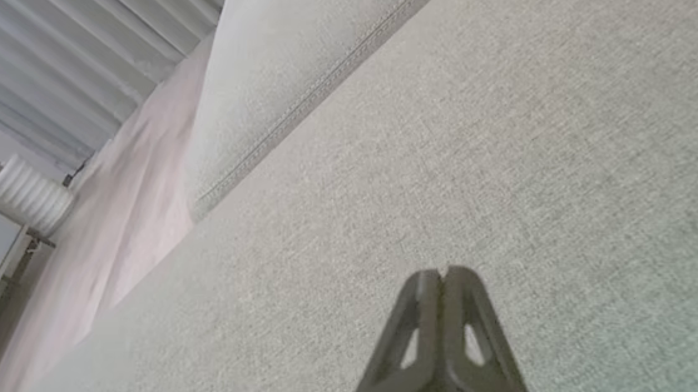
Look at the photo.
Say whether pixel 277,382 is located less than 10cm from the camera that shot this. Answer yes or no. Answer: No.
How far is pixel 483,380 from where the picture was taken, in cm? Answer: Around 7.5cm.
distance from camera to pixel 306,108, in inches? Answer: Around 23.2in.
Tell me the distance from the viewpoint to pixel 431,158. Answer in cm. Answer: Around 23.9cm.
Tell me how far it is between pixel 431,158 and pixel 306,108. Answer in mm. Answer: Around 363mm.
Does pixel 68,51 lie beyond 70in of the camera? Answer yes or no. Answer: Yes.
